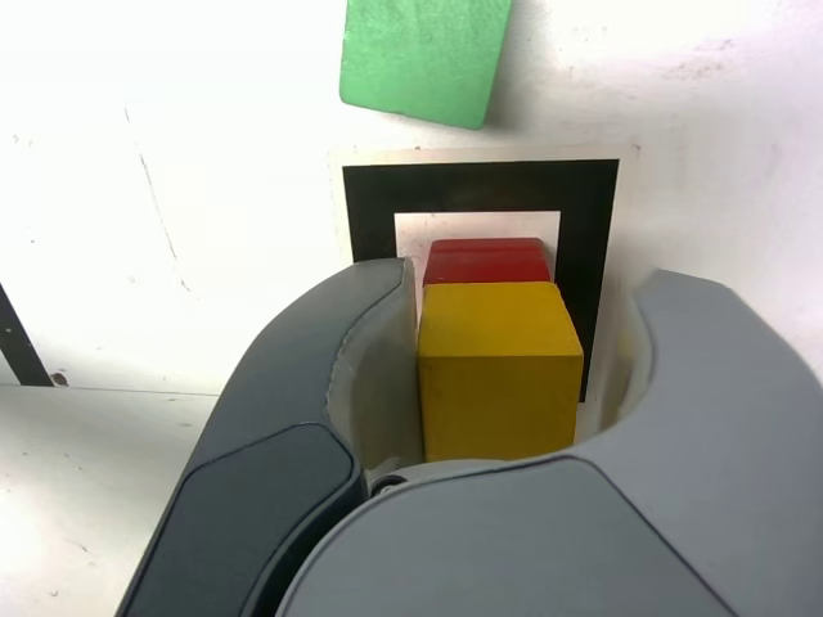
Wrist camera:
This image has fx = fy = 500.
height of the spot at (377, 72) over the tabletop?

4.0 centimeters

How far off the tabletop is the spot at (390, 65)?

4.0 centimeters

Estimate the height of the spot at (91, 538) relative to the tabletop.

0.0 centimeters

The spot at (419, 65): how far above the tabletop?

4.0 centimeters

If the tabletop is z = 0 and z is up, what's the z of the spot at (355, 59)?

4.0 centimeters

